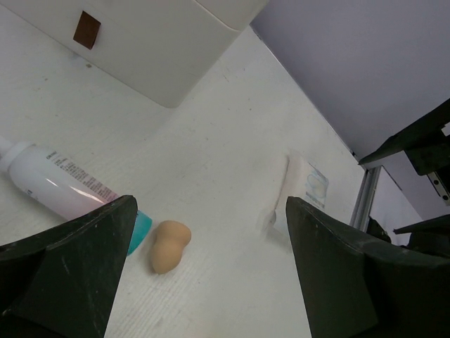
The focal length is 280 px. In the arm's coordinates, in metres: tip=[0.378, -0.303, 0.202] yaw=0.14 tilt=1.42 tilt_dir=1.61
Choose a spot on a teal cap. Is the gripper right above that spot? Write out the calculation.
Teal cap: at (140, 231)
Spot straight below the gripper: (116, 259)
Error right in the picture ≈ 0.007 m
Error up in the picture ≈ 0.019 m
Picture right, in the arm's axes = (cos(yaw), sin(yaw)) = (cos(0.14), sin(0.14)) = (0.990, 0.140)
Picture up, in the arm's axes = (-sin(yaw), cos(yaw)) = (-0.140, 0.990)
Move = error right * picture right + error up * picture up = 0.007 * (0.990, 0.140) + 0.019 * (-0.140, 0.990) = (0.004, 0.020) m
Target = tip + move = (0.378, -0.303) + (0.004, 0.020) = (0.382, -0.283) m
Length of the move = sqrt(0.004^2 + 0.020^2) = 0.02040 m
Lined up (within 0.02 m)? 0.02040 >= 0.02, so no
